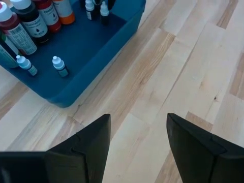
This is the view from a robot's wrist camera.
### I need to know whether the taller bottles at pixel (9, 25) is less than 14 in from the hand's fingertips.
Yes.

